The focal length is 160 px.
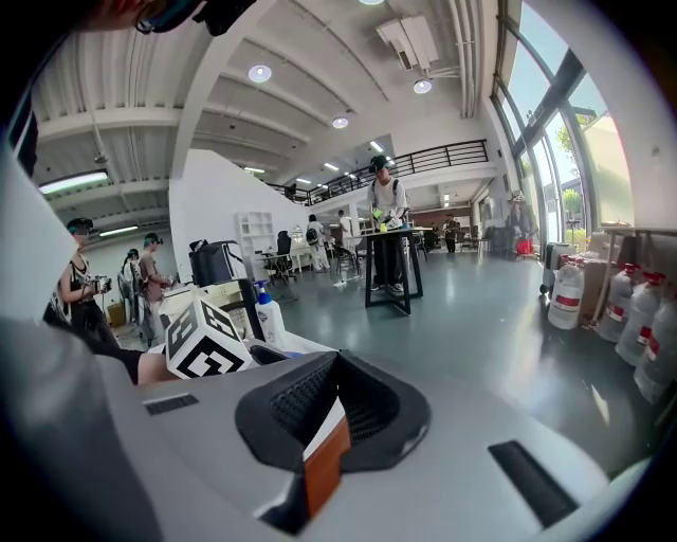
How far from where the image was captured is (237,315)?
380 mm

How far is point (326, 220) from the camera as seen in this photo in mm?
6808

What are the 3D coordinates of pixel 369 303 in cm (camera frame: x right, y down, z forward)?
(30.4, 30.9, 160.0)

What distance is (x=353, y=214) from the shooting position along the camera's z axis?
19.727ft

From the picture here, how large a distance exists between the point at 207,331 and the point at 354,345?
1.05 metres

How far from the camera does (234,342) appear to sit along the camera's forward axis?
0.14m

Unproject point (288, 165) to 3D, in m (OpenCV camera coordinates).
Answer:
(-2.666, -5.544, 7.153)

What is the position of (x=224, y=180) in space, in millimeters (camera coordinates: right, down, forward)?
(-2754, -2216, 3028)

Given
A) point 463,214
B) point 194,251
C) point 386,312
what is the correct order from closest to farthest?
1. point 386,312
2. point 194,251
3. point 463,214

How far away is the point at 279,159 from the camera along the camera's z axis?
6.97 metres

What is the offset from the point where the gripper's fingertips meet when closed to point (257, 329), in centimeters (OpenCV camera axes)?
(-20.8, 9.5, 27.1)

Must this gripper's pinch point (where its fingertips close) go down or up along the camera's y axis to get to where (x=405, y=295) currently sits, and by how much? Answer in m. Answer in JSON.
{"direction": "down", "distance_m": 0.144}

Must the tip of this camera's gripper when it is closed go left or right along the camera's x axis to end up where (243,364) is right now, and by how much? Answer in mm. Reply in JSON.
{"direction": "left", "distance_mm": 92}

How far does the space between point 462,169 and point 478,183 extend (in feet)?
4.74

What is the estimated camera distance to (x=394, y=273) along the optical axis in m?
1.92

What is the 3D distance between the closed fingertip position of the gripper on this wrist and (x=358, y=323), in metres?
1.30

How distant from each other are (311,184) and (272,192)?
14.054 ft

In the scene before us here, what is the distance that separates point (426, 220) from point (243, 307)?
7267 mm

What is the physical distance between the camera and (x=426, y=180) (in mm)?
4291

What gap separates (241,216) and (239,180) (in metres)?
1.00

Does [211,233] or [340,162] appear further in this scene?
[340,162]

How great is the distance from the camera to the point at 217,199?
2.92 meters

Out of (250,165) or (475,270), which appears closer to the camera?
(475,270)

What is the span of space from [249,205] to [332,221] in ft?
12.22

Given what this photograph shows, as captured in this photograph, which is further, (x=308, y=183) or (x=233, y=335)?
(x=308, y=183)

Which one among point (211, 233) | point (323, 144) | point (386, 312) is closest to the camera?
point (386, 312)

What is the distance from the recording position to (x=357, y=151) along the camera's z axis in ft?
20.09
